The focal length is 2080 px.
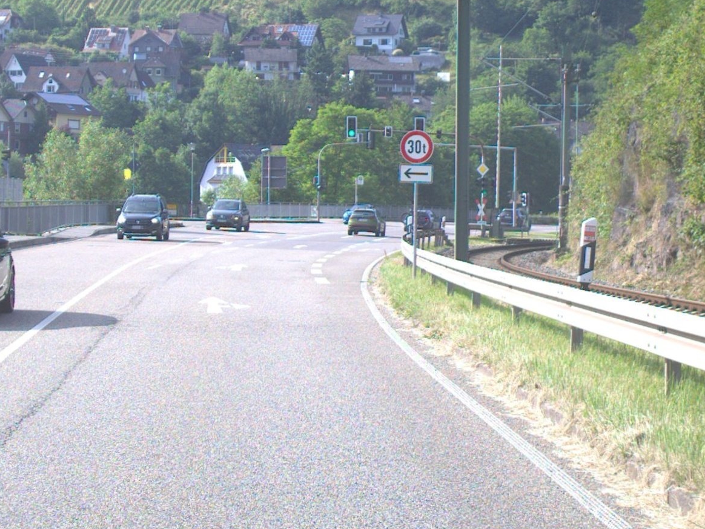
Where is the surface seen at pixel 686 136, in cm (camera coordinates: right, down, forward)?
(852, -325, 5322)

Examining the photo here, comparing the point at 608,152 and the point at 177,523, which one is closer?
the point at 177,523

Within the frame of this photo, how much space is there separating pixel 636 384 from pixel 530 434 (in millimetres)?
809

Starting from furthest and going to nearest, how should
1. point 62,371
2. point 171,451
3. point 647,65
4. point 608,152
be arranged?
1. point 608,152
2. point 647,65
3. point 62,371
4. point 171,451

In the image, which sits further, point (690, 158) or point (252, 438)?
point (690, 158)

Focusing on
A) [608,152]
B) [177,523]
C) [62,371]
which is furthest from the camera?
[608,152]

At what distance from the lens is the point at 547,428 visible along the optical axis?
47.4 feet

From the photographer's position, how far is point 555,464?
12384 mm

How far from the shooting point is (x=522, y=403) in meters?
16.1

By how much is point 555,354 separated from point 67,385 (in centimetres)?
413

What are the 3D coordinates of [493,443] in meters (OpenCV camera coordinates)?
(0.92, 1.16, 13.59)

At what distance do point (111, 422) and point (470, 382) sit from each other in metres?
4.35

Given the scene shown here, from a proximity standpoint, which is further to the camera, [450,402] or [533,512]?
[450,402]

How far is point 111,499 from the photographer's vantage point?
35.4 ft

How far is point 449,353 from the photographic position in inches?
843

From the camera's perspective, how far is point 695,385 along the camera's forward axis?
13.7m

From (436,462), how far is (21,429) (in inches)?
125

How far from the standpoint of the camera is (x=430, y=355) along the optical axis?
69.6ft

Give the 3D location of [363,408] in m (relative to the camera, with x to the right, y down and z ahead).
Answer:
(0.08, 1.08, 15.72)

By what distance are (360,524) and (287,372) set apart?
8.92 metres

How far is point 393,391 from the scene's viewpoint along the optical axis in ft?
56.7

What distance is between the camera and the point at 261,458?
12.7 m

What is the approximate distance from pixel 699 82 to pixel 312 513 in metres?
44.3
